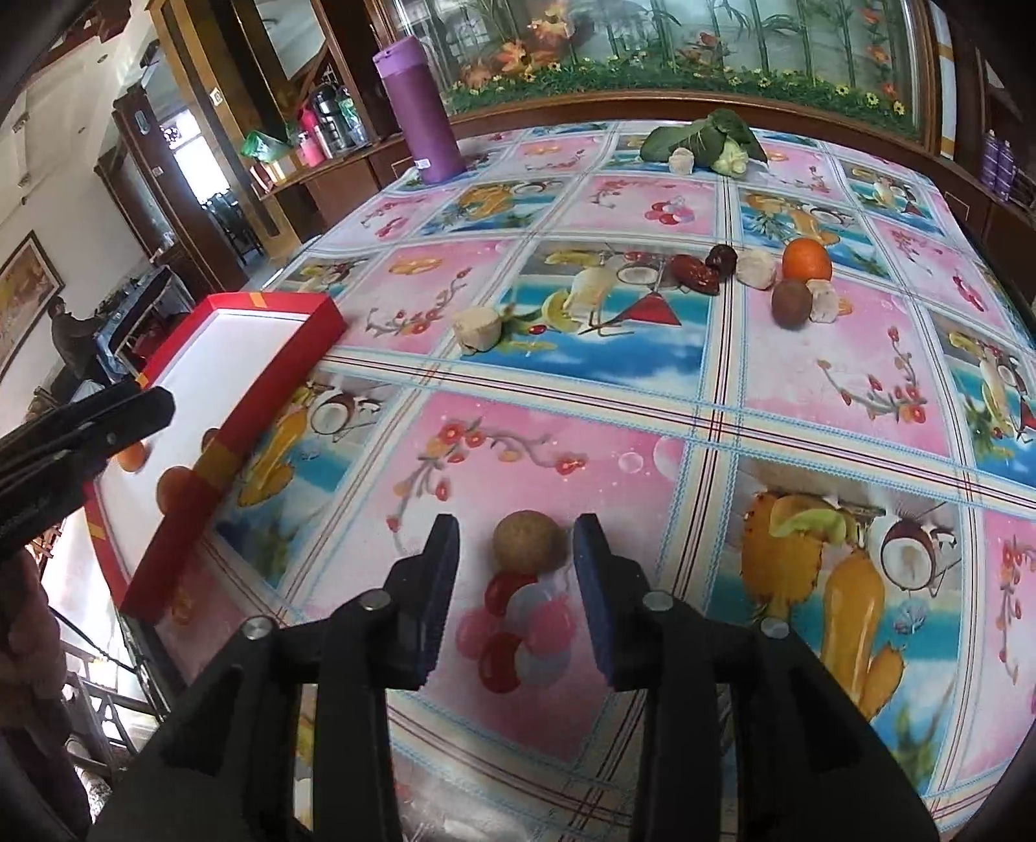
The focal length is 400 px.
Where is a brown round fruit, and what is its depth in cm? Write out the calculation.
Location: (526, 539)
Endpoints: (529, 510), (529, 574)
Apparent size = 574 - 510 = 64 px
True size ~ 2.1 cm
Distance = focal length * true size / apparent size = 400 * 2.1 / 64 = 13.1 cm
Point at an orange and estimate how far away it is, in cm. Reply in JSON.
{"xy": [807, 261], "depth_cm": 16.0}
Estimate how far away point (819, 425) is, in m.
0.134
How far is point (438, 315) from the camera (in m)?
0.244
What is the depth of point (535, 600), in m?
0.126
